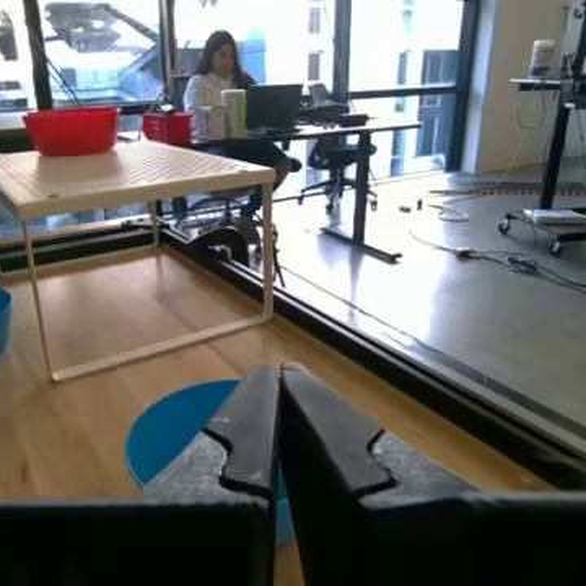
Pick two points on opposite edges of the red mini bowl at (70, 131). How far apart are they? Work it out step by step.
Real size ≈ 10.4 cm
Edge pixels: (28, 131), (116, 131)
Apparent size = 116 − 28 = 88 px
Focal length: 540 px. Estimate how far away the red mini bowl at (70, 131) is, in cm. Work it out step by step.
Depth = focal length × real size / apparent size = 540 × 10.4 / 88 = 63.8 cm
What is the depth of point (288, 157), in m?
3.067
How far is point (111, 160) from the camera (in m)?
0.581
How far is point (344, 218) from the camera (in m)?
3.664
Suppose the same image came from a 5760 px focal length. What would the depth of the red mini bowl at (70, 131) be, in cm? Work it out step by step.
Depth = focal length × real size / apparent size = 5760 × 10.4 / 88 = 680.7 cm
